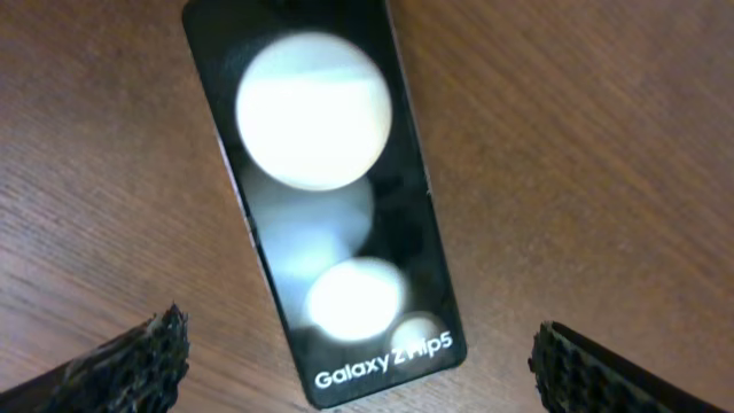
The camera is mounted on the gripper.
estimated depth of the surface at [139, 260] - 15 centimetres
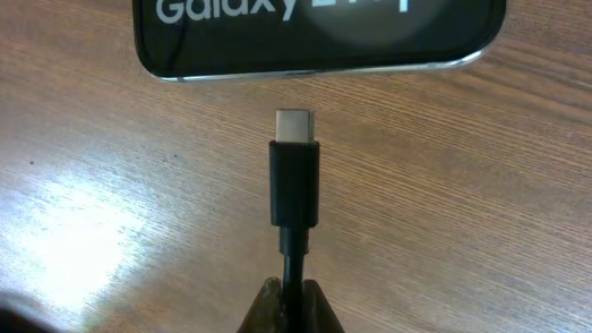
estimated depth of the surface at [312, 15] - 6 centimetres
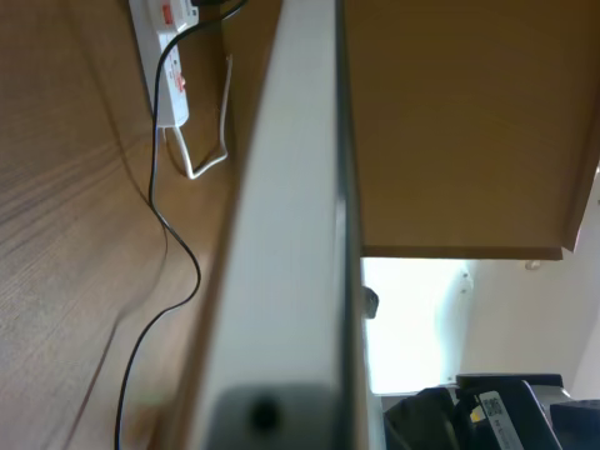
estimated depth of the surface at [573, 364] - 299 centimetres
